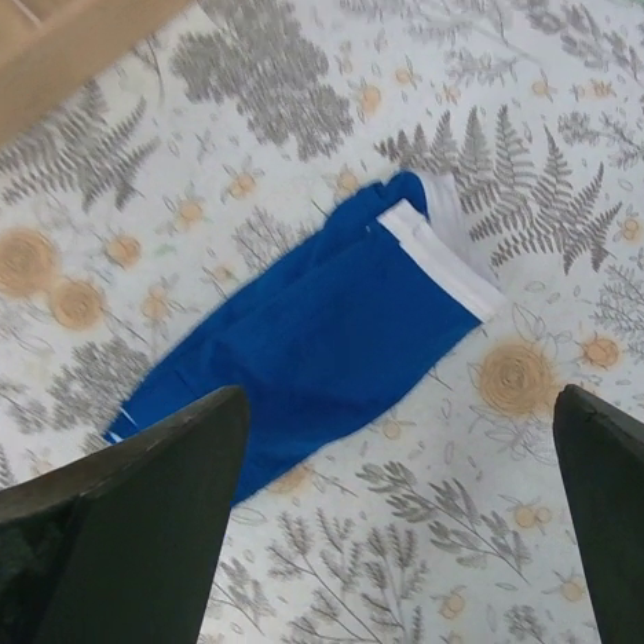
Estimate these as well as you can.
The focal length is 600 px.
Question: How far laterally do the gripper fingers have to travel to be aligned with the blue cloth at (332, 333) in metres? Round it. Answer in JSON. Positive means left.
Answer: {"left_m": 0.04}

Question: What is the projected distance from the fingertips to the blue cloth at (332, 333) along the approach direction in metres? Round it. Answer in JSON.
Answer: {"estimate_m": 0.12}

